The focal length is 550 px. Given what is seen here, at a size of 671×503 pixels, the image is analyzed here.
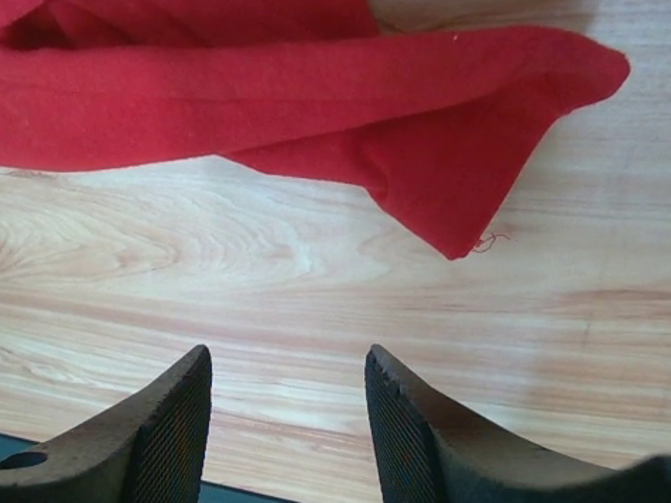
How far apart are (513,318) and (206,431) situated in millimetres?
119

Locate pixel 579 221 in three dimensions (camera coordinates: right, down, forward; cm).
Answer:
(7.5, -0.9, 17.4)

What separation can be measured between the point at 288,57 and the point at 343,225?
2.87 inches

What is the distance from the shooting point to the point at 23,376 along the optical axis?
30.7cm

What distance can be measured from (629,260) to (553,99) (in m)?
0.067

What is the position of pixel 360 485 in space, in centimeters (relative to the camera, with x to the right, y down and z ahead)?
(1.3, 12.1, 27.8)

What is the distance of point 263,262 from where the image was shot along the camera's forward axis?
21.4 centimetres

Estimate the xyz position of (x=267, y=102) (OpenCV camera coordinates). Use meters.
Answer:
(-0.018, -0.038, 0.143)

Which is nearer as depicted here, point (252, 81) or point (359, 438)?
point (252, 81)

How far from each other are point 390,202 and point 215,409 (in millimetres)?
172

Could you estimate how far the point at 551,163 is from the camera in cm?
16.6

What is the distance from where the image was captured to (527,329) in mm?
200

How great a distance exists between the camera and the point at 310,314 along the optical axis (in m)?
0.222

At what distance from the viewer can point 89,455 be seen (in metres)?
0.072

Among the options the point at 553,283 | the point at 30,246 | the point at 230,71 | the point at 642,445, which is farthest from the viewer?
the point at 30,246

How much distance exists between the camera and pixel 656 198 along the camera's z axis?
165 mm

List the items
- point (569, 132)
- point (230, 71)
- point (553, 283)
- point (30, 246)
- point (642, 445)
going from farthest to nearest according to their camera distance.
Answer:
point (30, 246)
point (642, 445)
point (553, 283)
point (569, 132)
point (230, 71)

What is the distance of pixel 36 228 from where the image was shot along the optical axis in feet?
0.773

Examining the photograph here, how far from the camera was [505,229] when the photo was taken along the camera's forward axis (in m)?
0.181

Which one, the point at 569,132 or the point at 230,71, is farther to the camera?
the point at 569,132

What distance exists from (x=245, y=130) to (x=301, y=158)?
0.018 m

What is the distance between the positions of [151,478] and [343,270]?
5.16 inches

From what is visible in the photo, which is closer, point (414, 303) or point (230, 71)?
point (230, 71)
